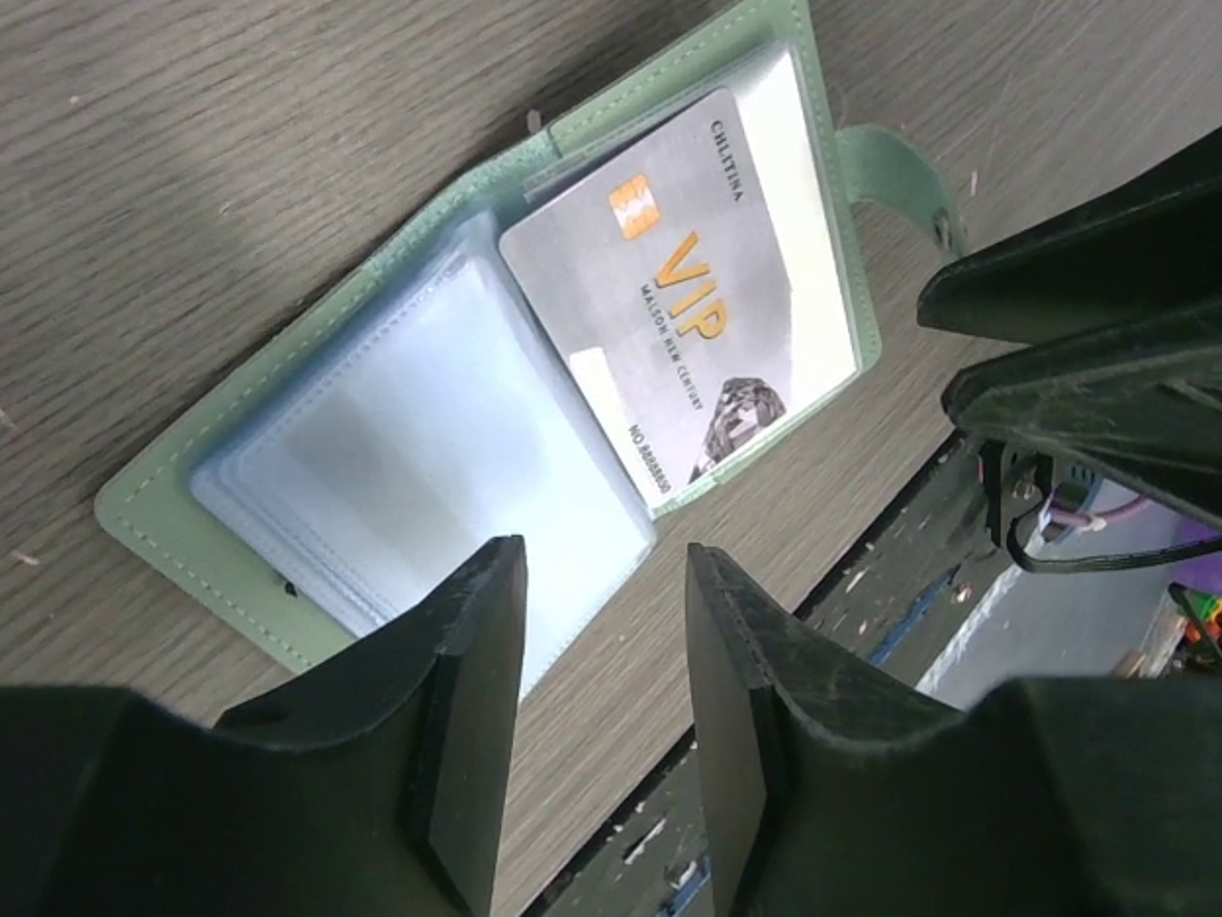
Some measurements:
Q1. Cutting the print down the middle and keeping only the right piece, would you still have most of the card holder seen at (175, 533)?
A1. No

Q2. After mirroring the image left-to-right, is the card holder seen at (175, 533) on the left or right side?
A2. Right

